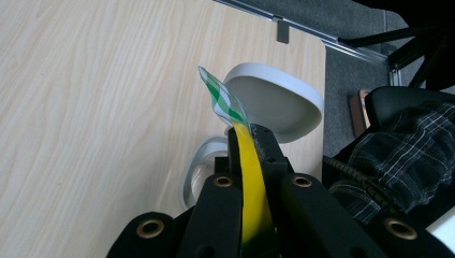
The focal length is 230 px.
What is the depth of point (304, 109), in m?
0.165
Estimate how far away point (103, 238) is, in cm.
24.8
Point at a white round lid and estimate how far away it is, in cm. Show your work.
Position in the image: (281, 102)
Endpoints: (230, 71), (314, 127)
Span in the image = √((314 - 230)² + (127 - 71)²) = 101 px
Real span ≈ 7.3 cm
Distance from the camera = focal length × real span / span in the image = 230 × 7.3 / 101 = 16.6 cm
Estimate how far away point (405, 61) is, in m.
1.336
